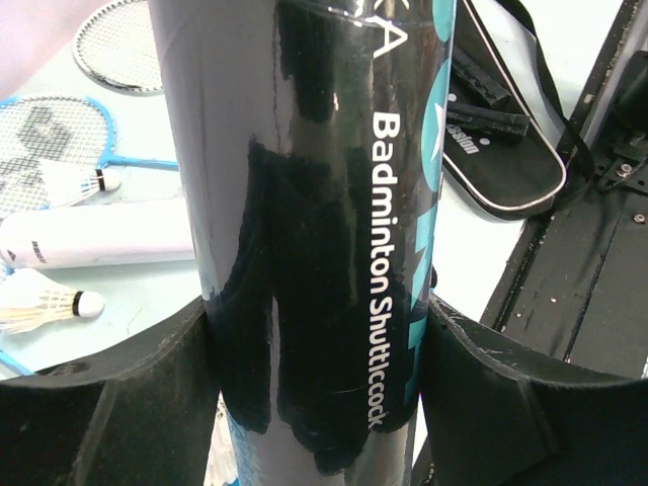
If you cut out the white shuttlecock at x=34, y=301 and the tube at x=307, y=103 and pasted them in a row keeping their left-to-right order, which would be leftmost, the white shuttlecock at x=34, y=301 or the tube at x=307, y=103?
The white shuttlecock.
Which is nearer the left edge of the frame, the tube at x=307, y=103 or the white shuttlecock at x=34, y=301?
The white shuttlecock.
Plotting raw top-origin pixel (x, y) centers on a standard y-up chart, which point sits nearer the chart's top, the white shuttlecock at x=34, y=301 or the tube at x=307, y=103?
The white shuttlecock.
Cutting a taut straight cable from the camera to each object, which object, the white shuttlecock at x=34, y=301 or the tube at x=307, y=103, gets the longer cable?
The white shuttlecock.
